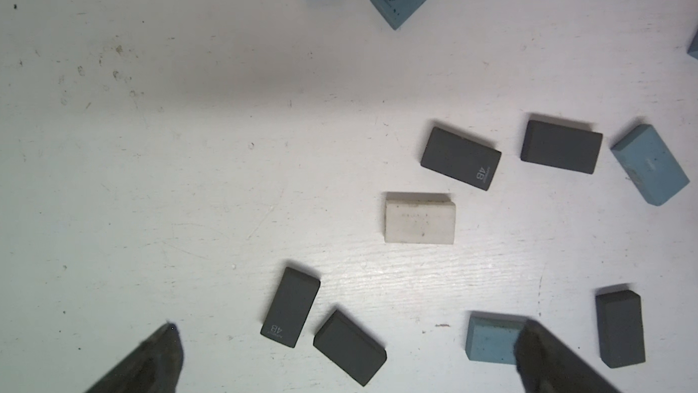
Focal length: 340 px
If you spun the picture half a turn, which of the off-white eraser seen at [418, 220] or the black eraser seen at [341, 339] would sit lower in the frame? the off-white eraser
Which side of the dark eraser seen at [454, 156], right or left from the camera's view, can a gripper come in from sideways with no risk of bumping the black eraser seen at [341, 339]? right
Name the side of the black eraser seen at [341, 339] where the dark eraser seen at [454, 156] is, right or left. right
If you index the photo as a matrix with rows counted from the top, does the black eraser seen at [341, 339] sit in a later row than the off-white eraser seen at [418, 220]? yes
